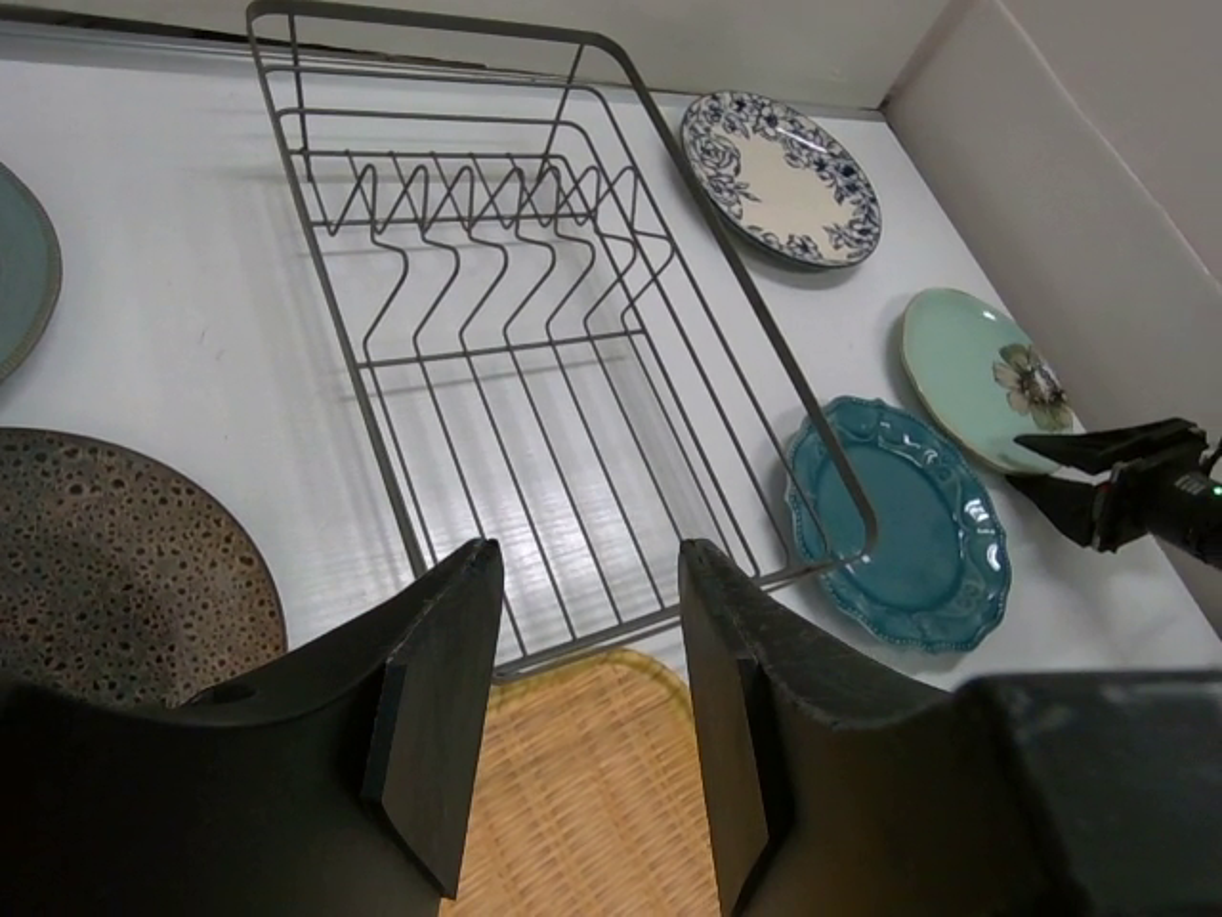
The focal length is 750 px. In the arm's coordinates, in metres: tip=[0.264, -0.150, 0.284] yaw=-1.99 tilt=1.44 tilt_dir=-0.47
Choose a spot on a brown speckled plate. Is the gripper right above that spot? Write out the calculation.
Brown speckled plate: pixel (138, 593)
Spot straight below the gripper: (403, 768)
Offset right in the image: about -0.135 m
Offset up in the image: about 0.070 m
Image right, in the arm's axes = (cos(yaw), sin(yaw)) = (cos(-1.99), sin(-1.99)) = (-0.407, -0.913)
Image up, in the arm's axes = (-sin(yaw), cos(yaw)) = (0.913, -0.407)
Move = offset right * image right + offset up * image up = -0.135 * (-0.407, -0.913) + 0.070 * (0.913, -0.407) = (0.119, 0.095) m
Goal = tip + move = (0.264, -0.150) + (0.119, 0.095) = (0.383, -0.055) m
Length of the move = sqrt(0.119^2 + 0.095^2) = 0.152 m
Lined up (within 0.02 m)? 0.152 >= 0.02, so no
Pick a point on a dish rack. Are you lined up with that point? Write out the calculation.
Dish rack: pixel (583, 402)
Spot straight below the gripper: (403, 768)
Offset right in the image: about 0.087 m
Offset up in the image: about 0.240 m
Image right, in the arm's axes = (cos(yaw), sin(yaw)) = (cos(-1.99), sin(-1.99)) = (-0.407, -0.913)
Image up, in the arm's axes = (-sin(yaw), cos(yaw)) = (0.913, -0.407)
Move = offset right * image right + offset up * image up = 0.087 * (-0.407, -0.913) + 0.240 * (0.913, -0.407) = (0.184, -0.177) m
Goal = tip + move = (0.264, -0.150) + (0.184, -0.177) = (0.448, -0.327) m
Length of the move = sqrt(0.184^2 + (-0.177)^2) = 0.255 m
Lined up (within 0.02 m)? 0.255 >= 0.02, so no
